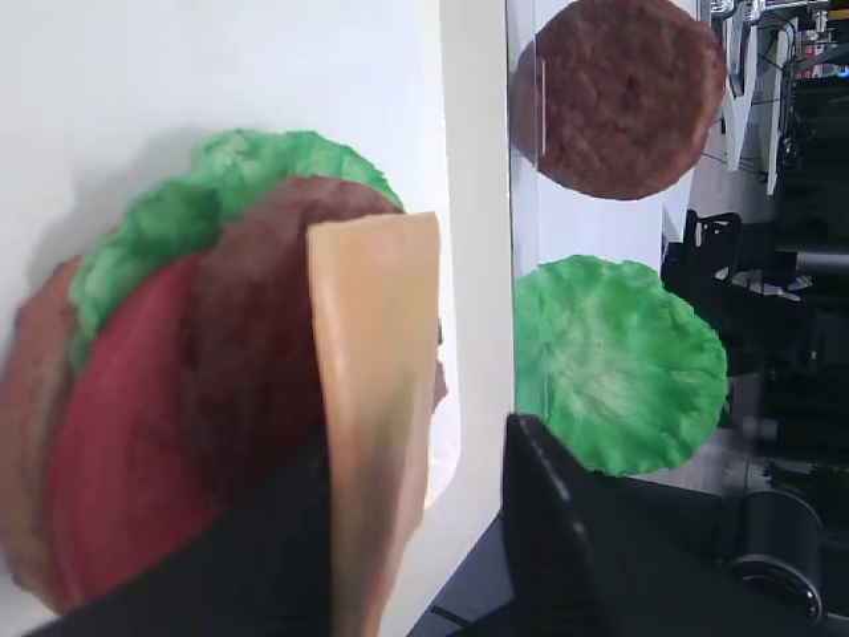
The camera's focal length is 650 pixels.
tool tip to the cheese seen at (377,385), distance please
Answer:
0.6 inches.
